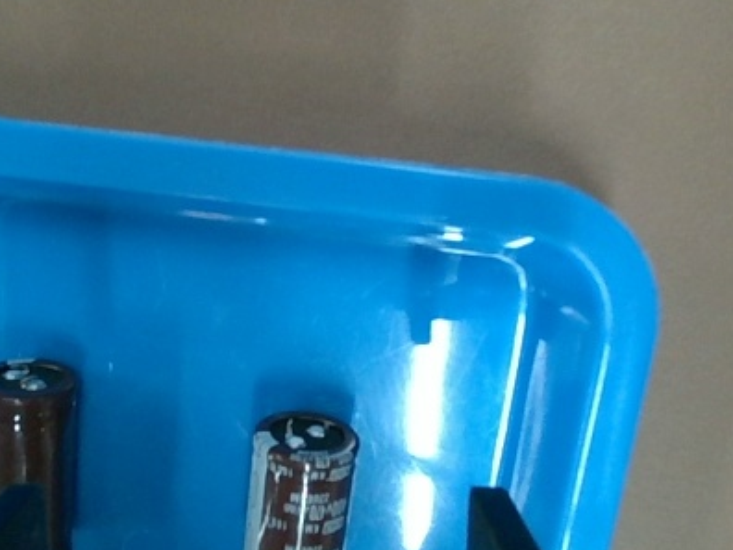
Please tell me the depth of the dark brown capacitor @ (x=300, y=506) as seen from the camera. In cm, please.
19.4 centimeters or so.
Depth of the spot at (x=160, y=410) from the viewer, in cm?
I'd estimate 22.0 centimeters.
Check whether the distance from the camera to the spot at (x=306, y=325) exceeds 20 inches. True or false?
false
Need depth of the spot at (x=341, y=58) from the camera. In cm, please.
Roughly 19.8 centimeters.
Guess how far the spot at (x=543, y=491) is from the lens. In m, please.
The camera is 0.205 meters from the spot at (x=543, y=491).
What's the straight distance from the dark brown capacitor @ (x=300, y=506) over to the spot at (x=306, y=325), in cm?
That's roughly 5.1 centimeters.
